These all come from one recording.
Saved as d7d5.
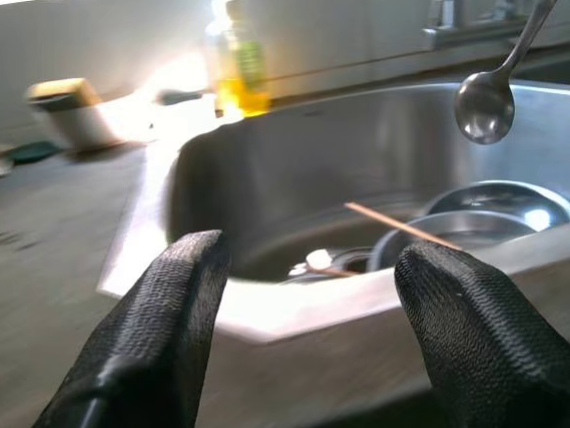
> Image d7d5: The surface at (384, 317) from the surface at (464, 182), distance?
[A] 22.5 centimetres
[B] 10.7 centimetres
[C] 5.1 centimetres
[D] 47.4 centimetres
[D] 47.4 centimetres
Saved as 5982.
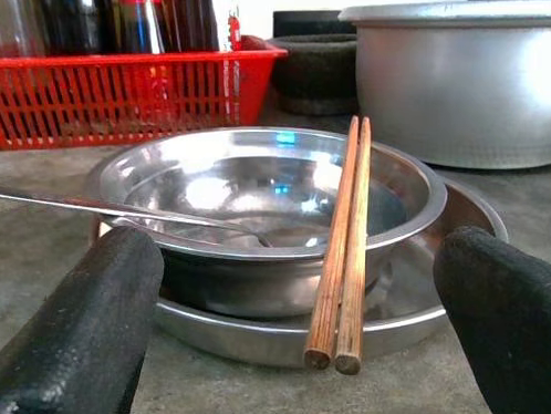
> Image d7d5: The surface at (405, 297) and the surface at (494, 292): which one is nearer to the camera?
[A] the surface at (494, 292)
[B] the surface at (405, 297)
[A] the surface at (494, 292)
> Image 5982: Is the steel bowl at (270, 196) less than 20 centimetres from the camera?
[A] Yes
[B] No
[B] No
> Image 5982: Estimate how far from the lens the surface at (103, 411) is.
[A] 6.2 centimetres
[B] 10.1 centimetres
[A] 6.2 centimetres
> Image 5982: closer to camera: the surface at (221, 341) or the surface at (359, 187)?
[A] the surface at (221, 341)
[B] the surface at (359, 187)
[A] the surface at (221, 341)
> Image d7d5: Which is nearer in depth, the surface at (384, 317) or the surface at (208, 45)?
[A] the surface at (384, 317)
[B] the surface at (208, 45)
[A] the surface at (384, 317)
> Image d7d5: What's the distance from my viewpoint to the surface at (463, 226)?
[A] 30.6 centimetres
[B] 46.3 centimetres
[B] 46.3 centimetres
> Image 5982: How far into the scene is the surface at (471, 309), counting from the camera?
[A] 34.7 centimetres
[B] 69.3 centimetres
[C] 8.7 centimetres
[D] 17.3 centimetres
[C] 8.7 centimetres
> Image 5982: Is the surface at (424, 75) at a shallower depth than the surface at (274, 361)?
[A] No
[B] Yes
[A] No
